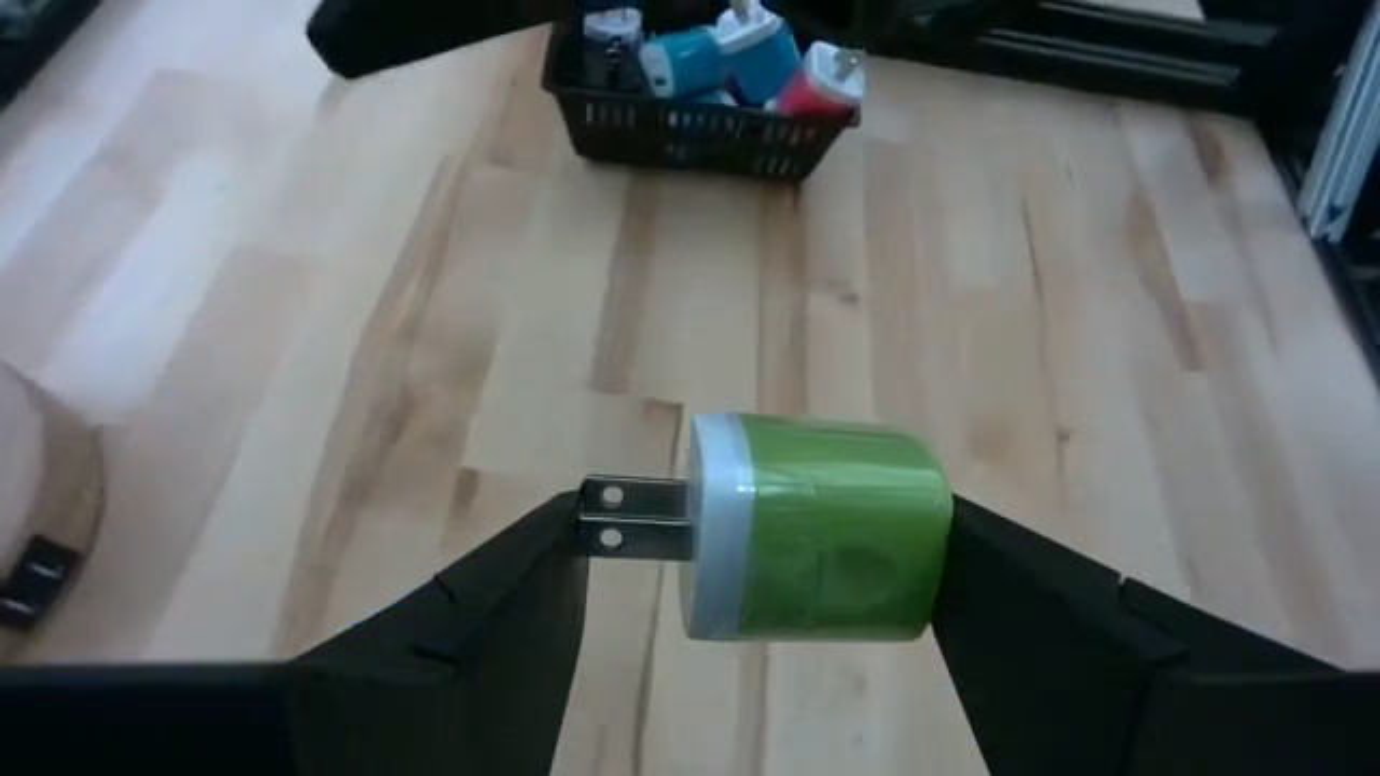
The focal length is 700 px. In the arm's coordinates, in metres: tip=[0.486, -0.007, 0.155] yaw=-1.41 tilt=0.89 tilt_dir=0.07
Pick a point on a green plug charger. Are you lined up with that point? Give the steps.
Green plug charger: at (831, 535)
Spot straight below the gripper: (760, 516)
Offset right in the picture ≈ 0.004 m
Offset up in the picture ≈ -0.011 m
Picture right, in the arm's axes = (cos(yaw), sin(yaw)) = (cos(-1.41), sin(-1.41)) = (0.160, -0.987)
Picture up, in the arm's axes = (-sin(yaw), cos(yaw)) = (0.987, 0.160)
Move = offset right · picture right + offset up · picture up = 0.004 · (0.160, -0.987) + (-0.011) · (0.987, 0.160) = (-0.010, -0.006) m
New position = tip + move = (0.486, -0.007) + (-0.010, -0.006) = (0.476, -0.013) m
Distance to move = √((-0.010)² + (-0.006)²) = 0.012 m
Lined up (within 0.02 m)? 0.012 < 0.02, so yes
